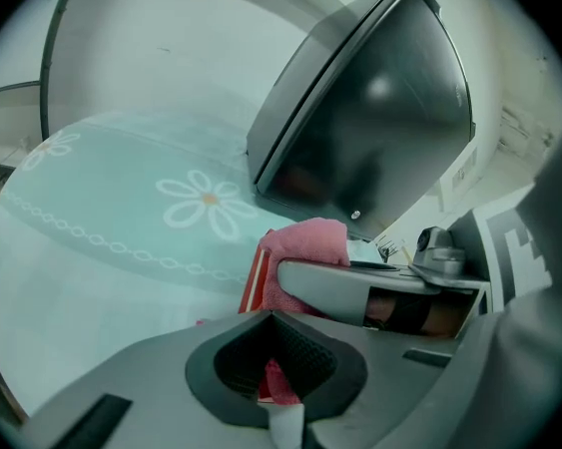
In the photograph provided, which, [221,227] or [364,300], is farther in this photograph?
[221,227]

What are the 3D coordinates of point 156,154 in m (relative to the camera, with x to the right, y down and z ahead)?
(-0.223, -0.132, 0.211)

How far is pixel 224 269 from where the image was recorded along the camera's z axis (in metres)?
0.150

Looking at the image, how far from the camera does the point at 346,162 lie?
0.221 meters

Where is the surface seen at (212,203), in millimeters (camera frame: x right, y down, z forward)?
(-102, -33, 210)

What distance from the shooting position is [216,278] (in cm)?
13.8

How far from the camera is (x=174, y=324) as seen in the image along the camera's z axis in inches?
3.51

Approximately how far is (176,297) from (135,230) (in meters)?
0.085

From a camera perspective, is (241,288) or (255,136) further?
(255,136)

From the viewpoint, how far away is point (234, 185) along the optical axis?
27.4cm

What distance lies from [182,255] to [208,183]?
0.485ft

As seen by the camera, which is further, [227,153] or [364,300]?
[227,153]

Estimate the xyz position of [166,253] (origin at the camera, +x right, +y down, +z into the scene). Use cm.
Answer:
(-11.4, 2.8, 12.4)

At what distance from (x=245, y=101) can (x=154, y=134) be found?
1.582ft

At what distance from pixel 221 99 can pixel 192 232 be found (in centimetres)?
69.3

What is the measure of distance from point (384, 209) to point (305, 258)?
0.327 m

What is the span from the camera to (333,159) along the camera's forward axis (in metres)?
0.215

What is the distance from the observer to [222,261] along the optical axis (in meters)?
0.156

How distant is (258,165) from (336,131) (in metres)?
0.143

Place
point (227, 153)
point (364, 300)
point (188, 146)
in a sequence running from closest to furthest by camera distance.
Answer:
1. point (364, 300)
2. point (188, 146)
3. point (227, 153)

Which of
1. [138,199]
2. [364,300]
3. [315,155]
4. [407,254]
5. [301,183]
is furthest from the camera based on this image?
[407,254]

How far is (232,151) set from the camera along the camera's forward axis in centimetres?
38.5

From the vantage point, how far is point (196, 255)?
0.468 feet
